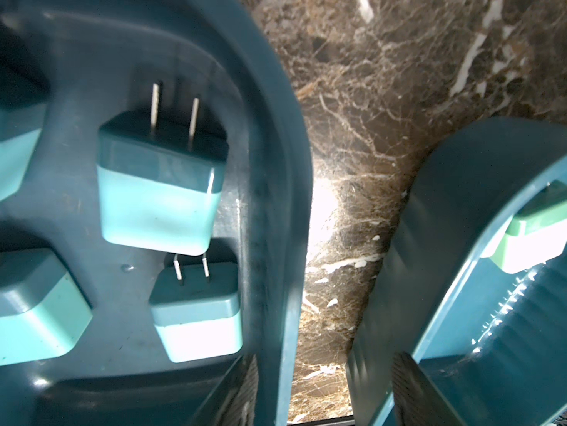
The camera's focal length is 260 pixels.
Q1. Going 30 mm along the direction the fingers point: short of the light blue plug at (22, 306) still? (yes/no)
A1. no

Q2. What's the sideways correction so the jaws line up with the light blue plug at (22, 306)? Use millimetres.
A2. For the light blue plug at (22, 306): 126 mm left.

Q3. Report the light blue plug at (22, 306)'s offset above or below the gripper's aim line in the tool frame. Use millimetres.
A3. Looks like 8 mm up.

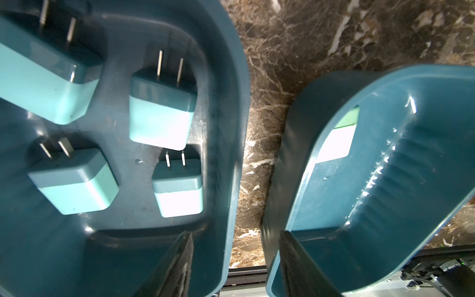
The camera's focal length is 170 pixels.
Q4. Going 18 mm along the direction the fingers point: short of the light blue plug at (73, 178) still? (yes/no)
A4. yes

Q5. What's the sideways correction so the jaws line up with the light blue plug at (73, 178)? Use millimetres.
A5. For the light blue plug at (73, 178): 121 mm left.

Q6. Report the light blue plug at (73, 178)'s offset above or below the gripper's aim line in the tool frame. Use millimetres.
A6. Looks like 11 mm up.

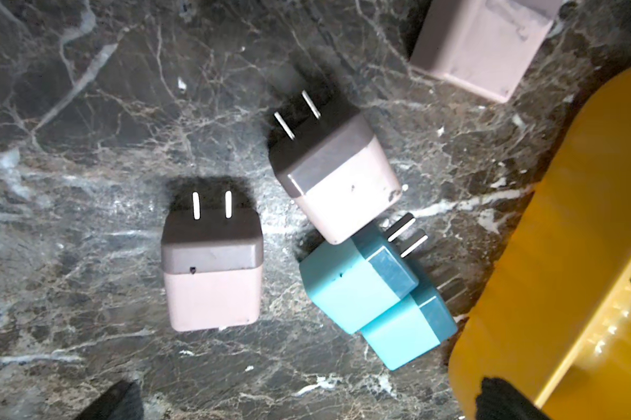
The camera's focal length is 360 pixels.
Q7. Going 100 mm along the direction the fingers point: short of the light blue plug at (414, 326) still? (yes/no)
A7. no

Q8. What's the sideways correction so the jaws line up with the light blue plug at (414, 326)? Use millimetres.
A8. For the light blue plug at (414, 326): 56 mm right.

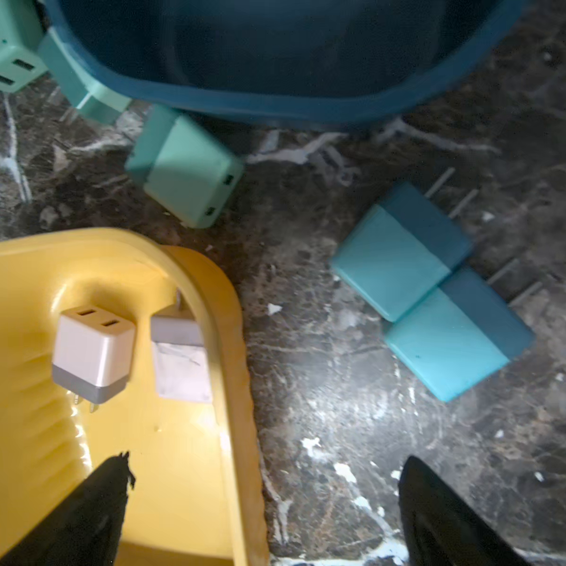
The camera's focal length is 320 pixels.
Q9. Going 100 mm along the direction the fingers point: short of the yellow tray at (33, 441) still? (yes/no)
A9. no

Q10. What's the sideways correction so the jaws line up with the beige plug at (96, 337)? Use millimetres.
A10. For the beige plug at (96, 337): 96 mm left.

